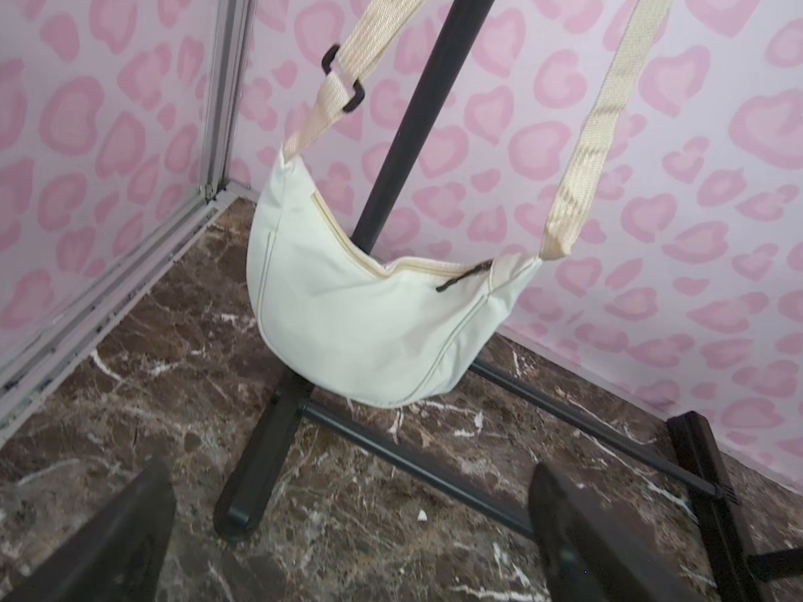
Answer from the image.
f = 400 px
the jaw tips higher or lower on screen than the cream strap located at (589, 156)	lower
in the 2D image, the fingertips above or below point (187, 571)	above
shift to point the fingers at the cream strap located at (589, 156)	15 centimeters to the right, 3 centimeters up
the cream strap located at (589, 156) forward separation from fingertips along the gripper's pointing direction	19 centimeters
